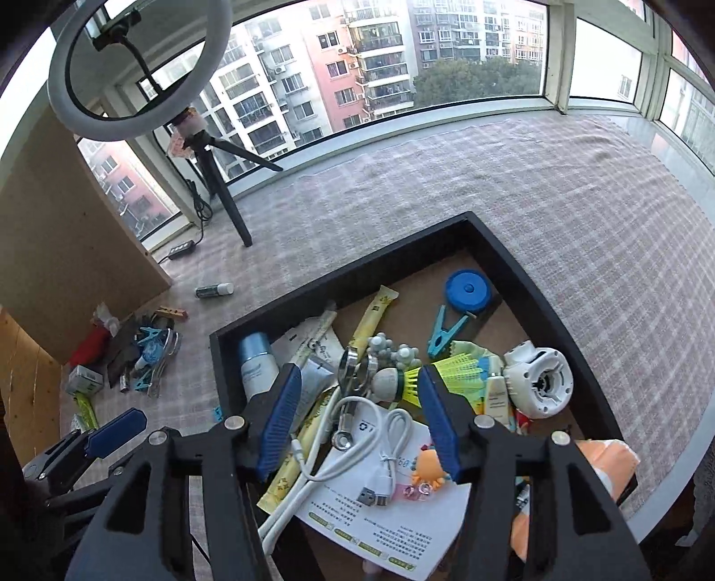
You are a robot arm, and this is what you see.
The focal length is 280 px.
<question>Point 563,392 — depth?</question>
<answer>0.171 metres</answer>
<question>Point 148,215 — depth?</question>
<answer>0.429 metres</answer>
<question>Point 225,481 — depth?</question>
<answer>0.050 metres</answer>
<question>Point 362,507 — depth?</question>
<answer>0.161 metres</answer>
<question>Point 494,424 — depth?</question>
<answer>0.072 metres</answer>
